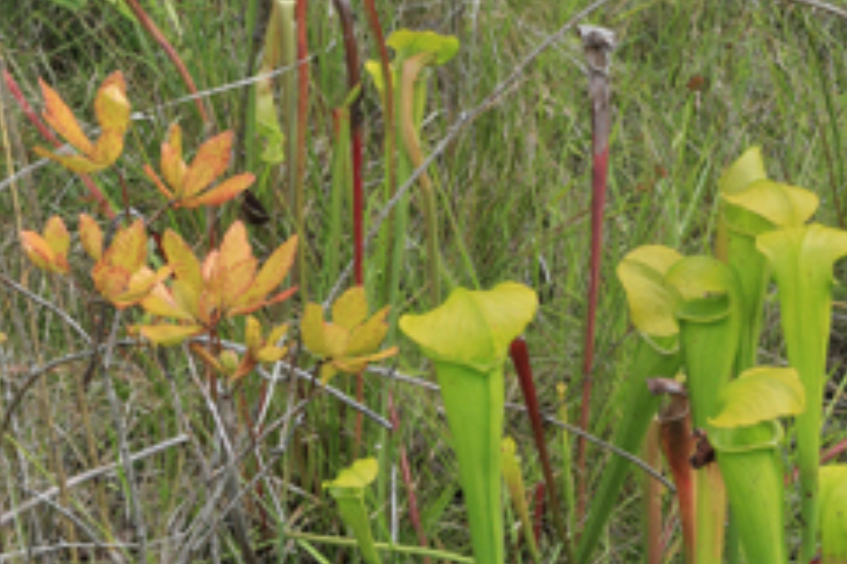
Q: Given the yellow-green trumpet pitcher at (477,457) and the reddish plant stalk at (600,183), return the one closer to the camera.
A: the yellow-green trumpet pitcher
